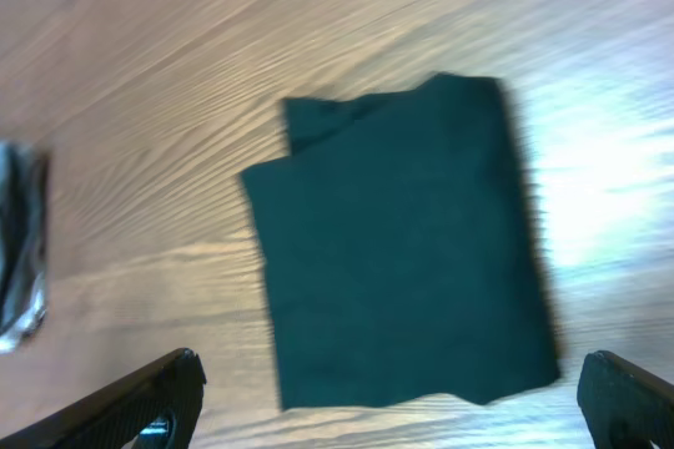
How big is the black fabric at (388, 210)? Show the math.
True size: about 20.9 cm
Opposite edges: (368, 96), (421, 396)
Size in pixels = sqrt((421 - 368)^2 + (396 - 96)^2) = 305 px
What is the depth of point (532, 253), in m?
0.235
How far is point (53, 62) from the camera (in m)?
0.562
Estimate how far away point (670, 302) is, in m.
0.225
